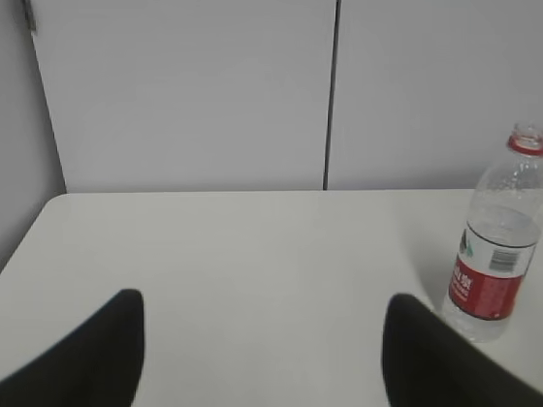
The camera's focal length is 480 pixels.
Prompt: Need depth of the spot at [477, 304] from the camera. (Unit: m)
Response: That's 0.457m.

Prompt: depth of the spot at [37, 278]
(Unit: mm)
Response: Maybe 549mm.

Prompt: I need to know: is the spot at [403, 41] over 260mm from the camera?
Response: Yes

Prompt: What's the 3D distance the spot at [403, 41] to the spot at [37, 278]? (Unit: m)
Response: Estimated: 0.543m.

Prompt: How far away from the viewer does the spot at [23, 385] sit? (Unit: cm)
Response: The spot at [23, 385] sits about 7.7cm away.

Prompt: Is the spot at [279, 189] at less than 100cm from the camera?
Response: Yes

